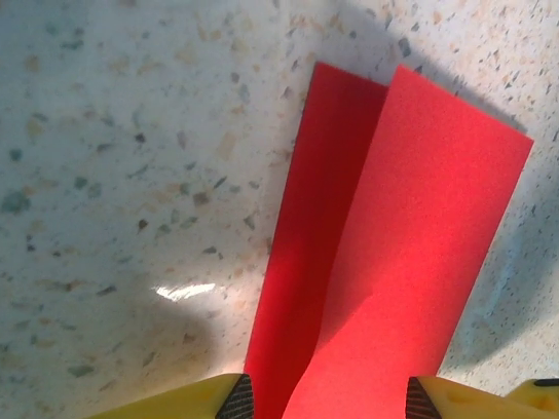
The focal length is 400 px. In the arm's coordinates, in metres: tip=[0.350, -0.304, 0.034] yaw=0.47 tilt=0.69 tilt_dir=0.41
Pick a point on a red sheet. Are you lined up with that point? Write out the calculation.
Red sheet: at (443, 166)
Going straight down, the gripper lands at: (282, 345)
Gap right in the image ≈ 0.056 m
Gap up in the image ≈ 0.039 m
Image right, in the arm's axes = (cos(yaw), sin(yaw)) = (cos(0.47), sin(0.47)) = (0.892, 0.453)
Image up, in the arm's axes = (-sin(yaw), cos(yaw)) = (-0.453, 0.892)
Move = gap right · image right + gap up · image up = 0.056 · (0.892, 0.453) + 0.039 · (-0.453, 0.892) = (0.032, 0.060) m
New position = tip + move = (0.350, -0.304) + (0.032, 0.060) = (0.382, -0.244) m
Length of the move = √(0.032² + 0.060²) = 0.068 m
Lined up (within 0.02 m)? 0.068 ≥ 0.02, so no
